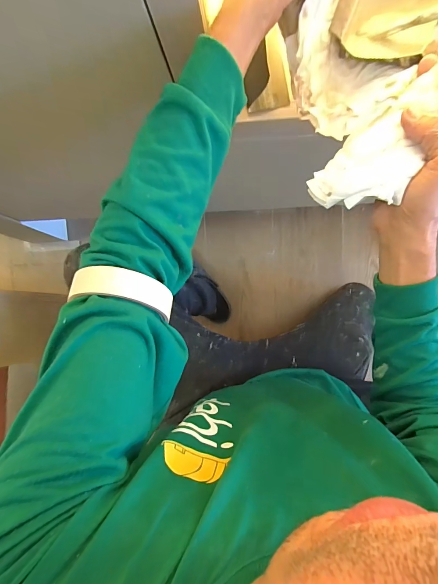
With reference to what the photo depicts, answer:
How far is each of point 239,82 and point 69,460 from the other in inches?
12.45

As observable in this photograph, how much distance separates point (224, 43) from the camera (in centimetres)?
26.7

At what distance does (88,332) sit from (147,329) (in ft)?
0.143

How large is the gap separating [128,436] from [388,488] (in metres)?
0.205

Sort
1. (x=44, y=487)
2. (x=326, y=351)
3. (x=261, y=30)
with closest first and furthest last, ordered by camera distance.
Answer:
(x=44, y=487) → (x=261, y=30) → (x=326, y=351)

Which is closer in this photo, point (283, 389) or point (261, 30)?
point (261, 30)

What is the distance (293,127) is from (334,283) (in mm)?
526

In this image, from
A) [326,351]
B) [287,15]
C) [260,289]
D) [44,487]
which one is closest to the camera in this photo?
[44,487]

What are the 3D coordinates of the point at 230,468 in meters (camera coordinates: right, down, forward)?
(0.009, 0.139, 0.230)

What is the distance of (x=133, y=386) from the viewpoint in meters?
0.240

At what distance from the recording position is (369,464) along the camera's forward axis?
25.2cm

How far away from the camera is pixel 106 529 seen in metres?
0.166

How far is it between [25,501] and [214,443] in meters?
0.165

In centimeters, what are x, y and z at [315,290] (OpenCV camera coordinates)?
(28.6, 0.1, 90.7)

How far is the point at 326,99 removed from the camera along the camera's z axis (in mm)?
338

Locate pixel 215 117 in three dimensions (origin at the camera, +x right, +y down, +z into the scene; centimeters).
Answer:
(-0.2, -14.3, 28.2)

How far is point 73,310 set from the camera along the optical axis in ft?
0.824

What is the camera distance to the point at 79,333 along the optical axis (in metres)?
0.239

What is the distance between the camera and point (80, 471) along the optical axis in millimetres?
186

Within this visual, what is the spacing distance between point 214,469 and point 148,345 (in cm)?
11.9

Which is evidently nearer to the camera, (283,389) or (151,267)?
(151,267)

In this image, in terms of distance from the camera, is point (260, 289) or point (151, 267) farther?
point (260, 289)

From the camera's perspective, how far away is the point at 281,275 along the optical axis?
36.64 inches
